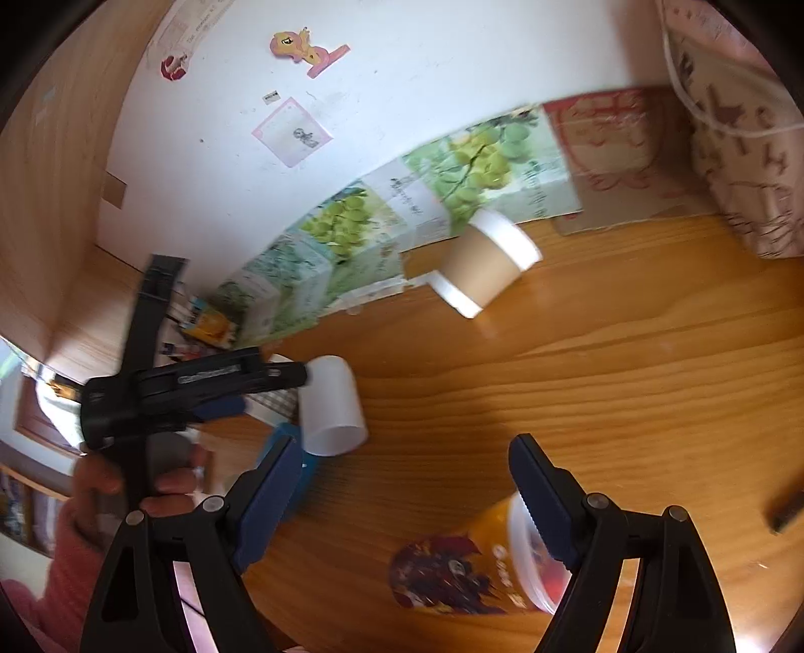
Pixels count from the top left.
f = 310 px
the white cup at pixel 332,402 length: 101mm
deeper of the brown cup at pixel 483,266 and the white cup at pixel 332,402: the white cup
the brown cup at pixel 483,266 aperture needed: 58mm
